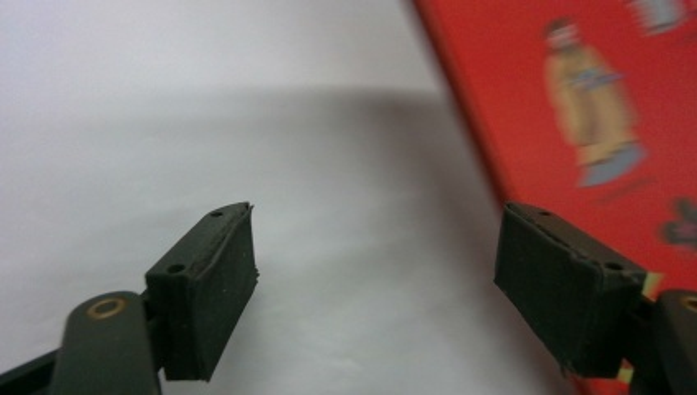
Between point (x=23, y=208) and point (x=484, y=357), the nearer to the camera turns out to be point (x=23, y=208).
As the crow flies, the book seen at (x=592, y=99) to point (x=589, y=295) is 9.3 cm.
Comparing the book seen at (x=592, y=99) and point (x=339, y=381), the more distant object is the book seen at (x=592, y=99).
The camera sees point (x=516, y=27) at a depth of 12.7 cm.
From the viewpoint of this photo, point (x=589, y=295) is 6.4 cm away.
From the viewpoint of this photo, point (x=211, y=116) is 13.7 cm away.
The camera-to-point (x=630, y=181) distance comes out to 12.5 cm.
